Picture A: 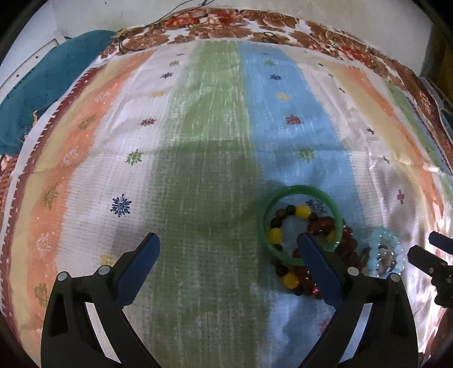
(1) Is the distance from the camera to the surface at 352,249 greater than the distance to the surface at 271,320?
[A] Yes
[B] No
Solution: A
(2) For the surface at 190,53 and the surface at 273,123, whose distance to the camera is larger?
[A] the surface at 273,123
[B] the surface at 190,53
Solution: B
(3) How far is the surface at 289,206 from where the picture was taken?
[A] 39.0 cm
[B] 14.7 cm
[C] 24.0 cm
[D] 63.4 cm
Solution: B
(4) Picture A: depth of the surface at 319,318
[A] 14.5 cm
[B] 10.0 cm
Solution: B
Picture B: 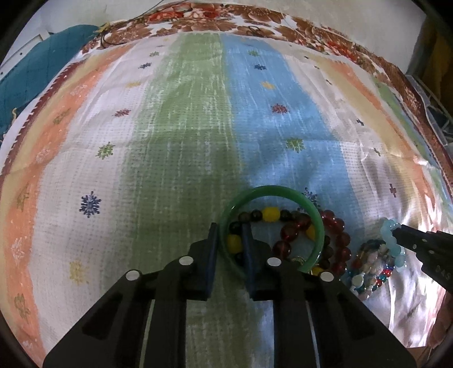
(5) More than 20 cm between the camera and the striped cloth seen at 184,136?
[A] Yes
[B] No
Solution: B
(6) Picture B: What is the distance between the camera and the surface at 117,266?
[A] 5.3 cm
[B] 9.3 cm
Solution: B
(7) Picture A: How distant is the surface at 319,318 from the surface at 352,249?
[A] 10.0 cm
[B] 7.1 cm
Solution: B
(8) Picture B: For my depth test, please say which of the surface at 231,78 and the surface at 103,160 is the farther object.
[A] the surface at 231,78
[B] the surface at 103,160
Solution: A
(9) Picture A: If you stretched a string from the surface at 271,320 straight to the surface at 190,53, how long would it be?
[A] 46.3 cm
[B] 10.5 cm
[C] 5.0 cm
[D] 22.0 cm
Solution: A
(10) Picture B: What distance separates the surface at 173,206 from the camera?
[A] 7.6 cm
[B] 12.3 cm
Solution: B
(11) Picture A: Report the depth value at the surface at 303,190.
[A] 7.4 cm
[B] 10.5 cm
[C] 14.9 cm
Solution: C
